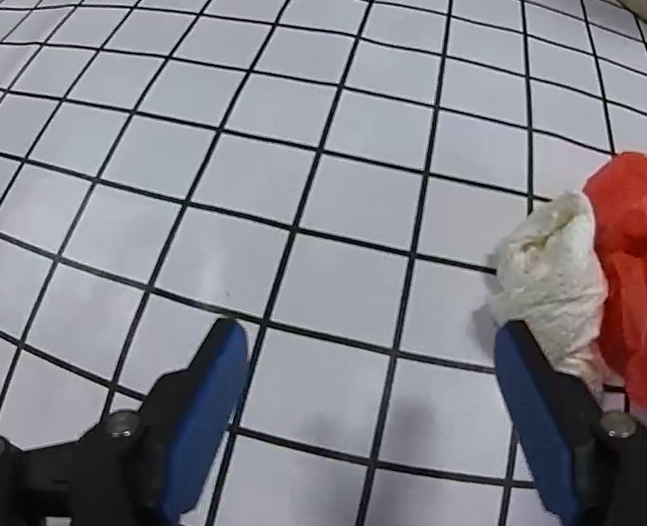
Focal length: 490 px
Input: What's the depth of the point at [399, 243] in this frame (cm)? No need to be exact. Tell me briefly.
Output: Roughly 18 centimetres from the viewpoint.
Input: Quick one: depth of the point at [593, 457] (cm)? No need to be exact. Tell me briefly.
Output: Depth: 7 centimetres.
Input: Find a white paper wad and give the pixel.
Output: [550, 291]
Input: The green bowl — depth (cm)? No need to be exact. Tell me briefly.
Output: I'd need a view that shows the green bowl, and this one doesn't.
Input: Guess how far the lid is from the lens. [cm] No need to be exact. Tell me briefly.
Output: This photo doesn't show any lid.
